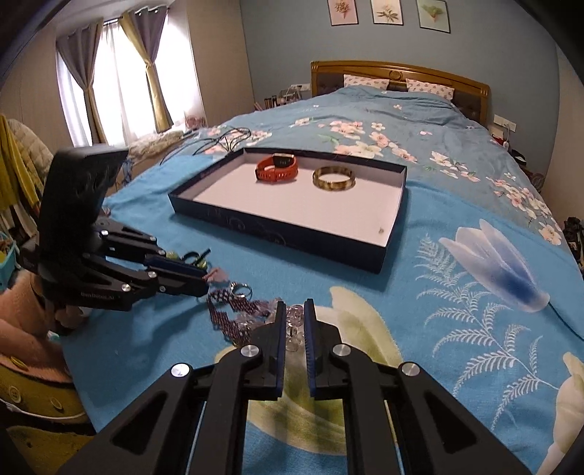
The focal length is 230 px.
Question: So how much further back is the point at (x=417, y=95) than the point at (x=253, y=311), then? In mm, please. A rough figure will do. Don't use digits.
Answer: One thousand eighty-six millimetres.

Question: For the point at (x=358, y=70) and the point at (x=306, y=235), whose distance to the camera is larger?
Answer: The point at (x=358, y=70).

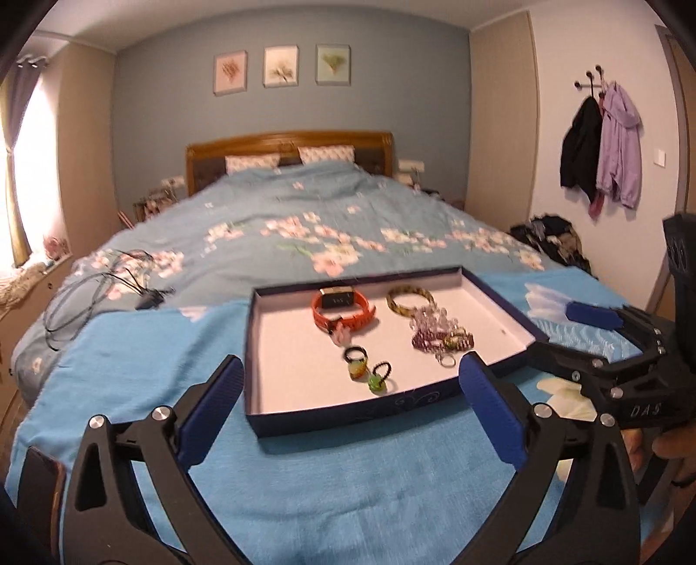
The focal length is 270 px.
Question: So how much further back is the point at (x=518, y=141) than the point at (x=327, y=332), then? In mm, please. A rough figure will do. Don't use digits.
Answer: One thousand three hundred forty-two millimetres.

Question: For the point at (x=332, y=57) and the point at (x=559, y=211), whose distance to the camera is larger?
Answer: The point at (x=332, y=57).

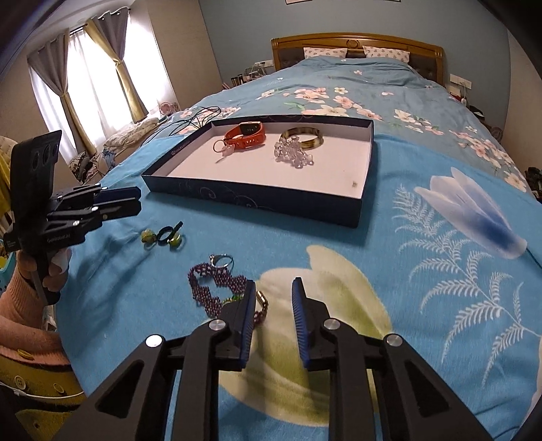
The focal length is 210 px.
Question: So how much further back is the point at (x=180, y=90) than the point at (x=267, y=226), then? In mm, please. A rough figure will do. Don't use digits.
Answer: One thousand six hundred ninety-nine millimetres.

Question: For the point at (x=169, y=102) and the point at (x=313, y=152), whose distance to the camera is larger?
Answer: The point at (x=169, y=102).

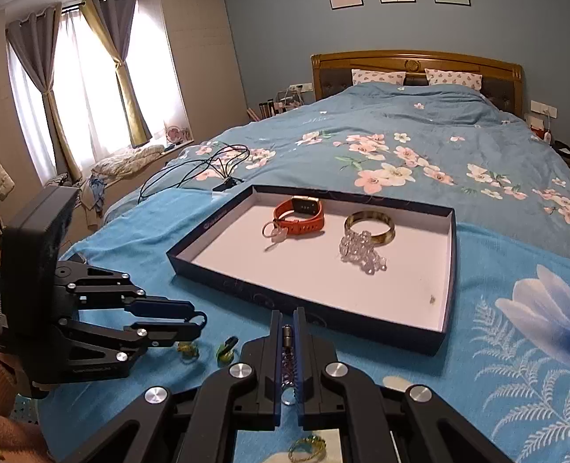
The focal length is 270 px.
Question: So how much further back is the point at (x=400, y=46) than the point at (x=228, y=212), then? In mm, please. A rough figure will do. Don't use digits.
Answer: One thousand two hundred ninety-two millimetres.

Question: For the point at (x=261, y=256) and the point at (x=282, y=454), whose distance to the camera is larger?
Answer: The point at (x=261, y=256).

